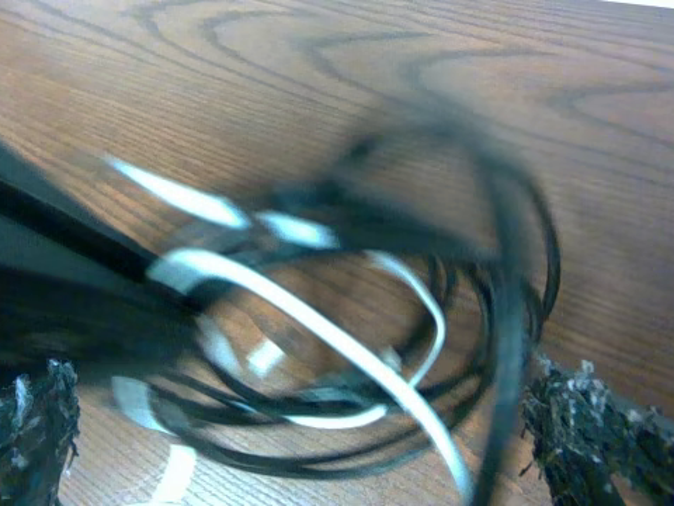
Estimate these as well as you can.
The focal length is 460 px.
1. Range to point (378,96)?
Approximately 355 millimetres.
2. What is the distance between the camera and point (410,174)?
Approximately 320 millimetres.
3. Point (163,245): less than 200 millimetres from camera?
No.
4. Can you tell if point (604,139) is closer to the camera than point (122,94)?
Yes.
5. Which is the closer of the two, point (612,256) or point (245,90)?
Point (612,256).
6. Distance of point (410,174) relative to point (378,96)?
Approximately 78 millimetres.
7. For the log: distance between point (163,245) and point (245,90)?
Approximately 152 millimetres.
